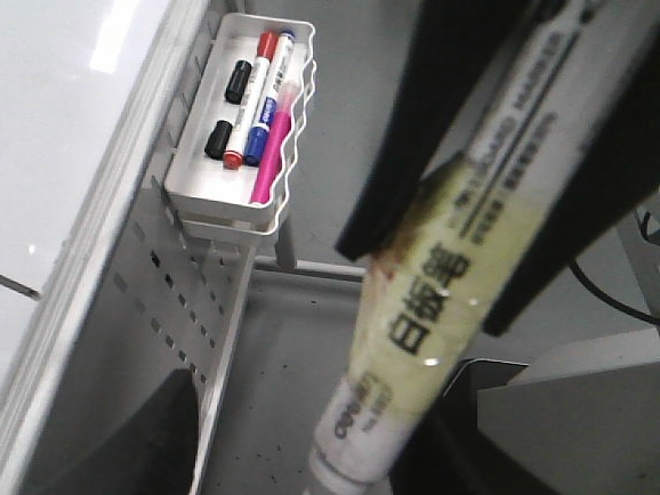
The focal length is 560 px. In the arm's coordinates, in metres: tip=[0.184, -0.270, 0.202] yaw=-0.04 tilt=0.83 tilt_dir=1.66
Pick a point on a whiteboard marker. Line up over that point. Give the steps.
Whiteboard marker: pixel (386, 411)
Where the gripper would land: (300, 425)
Gap right in the picture ~ 0.019 m
Gap up in the picture ~ 0.000 m
Picture right, in the arm's axes = (cos(yaw), sin(yaw)) = (cos(-0.04), sin(-0.04)) = (0.999, -0.040)
Picture up, in the arm's axes = (-sin(yaw), cos(yaw)) = (0.040, 0.999)
Move = gap right * picture right + gap up * picture up = 0.019 * (0.999, -0.040) + 0.000 * (0.040, 0.999) = (0.019, -0.001) m
New position = tip + move = (0.184, -0.270) + (0.019, -0.001) = (0.203, -0.271) m
Distance to move = sqrt(0.019**2 + (-0.001)**2) = 0.019 m
Lined up to begin with (within 0.02 m)? 0.019 < 0.02, so yes
